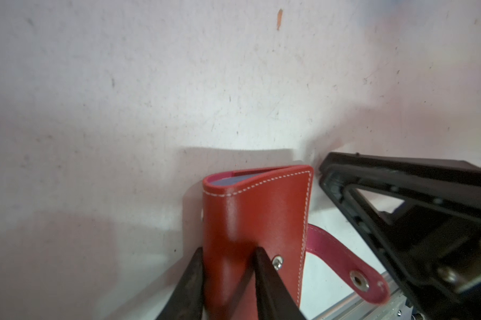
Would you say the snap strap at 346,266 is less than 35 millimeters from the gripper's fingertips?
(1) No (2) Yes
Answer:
1
